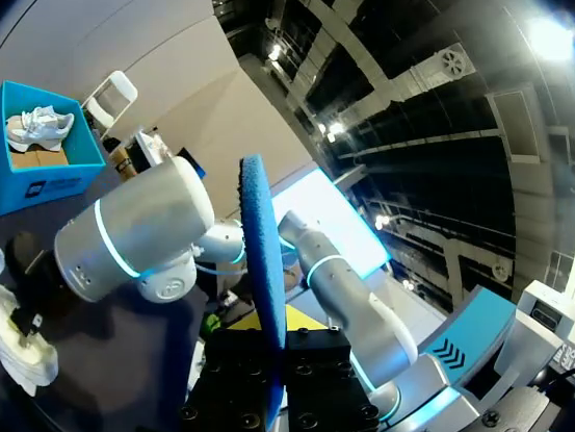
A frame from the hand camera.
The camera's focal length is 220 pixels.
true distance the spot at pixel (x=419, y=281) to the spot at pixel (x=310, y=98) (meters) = 6.87
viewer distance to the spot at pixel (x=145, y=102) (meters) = 1.81
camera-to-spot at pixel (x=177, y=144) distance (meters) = 2.15
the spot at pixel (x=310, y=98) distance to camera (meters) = 5.81
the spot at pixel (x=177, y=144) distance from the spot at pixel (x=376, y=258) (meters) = 2.29
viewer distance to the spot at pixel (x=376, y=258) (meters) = 1.56
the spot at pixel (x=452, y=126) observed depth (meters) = 2.99
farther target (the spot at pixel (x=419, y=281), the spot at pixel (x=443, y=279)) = spot at pixel (x=419, y=281)
